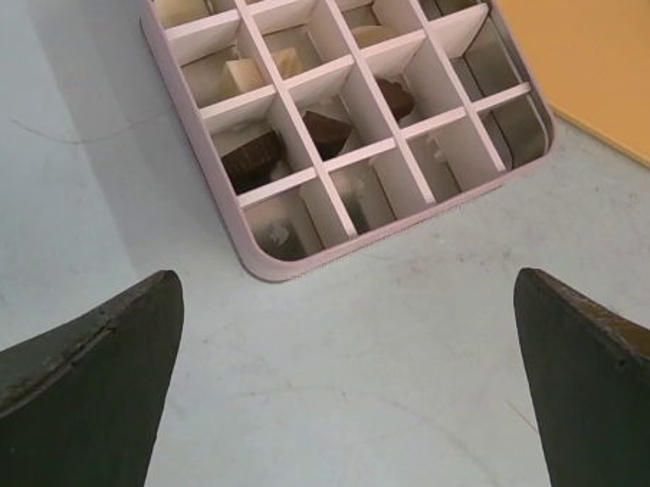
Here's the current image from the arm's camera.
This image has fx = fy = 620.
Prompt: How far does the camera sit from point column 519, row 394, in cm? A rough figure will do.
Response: 36

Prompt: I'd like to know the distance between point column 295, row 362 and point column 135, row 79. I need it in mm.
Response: 180

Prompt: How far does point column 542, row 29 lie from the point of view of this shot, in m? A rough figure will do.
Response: 0.41

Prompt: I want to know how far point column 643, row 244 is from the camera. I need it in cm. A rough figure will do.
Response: 40

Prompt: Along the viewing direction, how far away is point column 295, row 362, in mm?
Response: 337

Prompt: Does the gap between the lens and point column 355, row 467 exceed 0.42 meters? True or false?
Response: False

